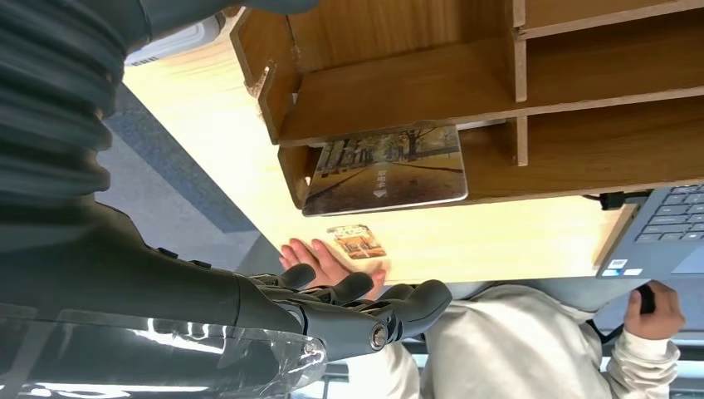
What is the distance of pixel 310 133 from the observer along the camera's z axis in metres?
0.15

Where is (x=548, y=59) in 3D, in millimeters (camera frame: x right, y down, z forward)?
(78, -57, 141)

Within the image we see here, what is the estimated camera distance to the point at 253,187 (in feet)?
1.28

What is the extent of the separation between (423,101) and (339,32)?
0.198ft

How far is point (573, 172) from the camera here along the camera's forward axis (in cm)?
14.0

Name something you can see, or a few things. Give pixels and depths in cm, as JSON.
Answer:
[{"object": "larger card", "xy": [387, 169], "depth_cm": 12.6}]

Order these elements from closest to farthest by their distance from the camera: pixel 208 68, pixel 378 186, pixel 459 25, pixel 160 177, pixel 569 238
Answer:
pixel 378 186
pixel 459 25
pixel 208 68
pixel 569 238
pixel 160 177

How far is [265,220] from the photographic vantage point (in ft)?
1.46

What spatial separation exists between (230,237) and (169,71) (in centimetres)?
185.7

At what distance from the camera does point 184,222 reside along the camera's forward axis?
1929mm

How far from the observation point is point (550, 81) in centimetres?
13.3

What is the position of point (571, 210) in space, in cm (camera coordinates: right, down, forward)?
(23.4, 0.7, 37.6)

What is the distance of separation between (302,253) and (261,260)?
2.847 ft

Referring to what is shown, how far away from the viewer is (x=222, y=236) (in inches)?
80.01

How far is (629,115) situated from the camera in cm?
14.8

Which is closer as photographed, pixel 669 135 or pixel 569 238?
pixel 669 135

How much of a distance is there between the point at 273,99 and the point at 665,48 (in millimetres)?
150

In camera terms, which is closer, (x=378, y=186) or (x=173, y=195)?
(x=378, y=186)
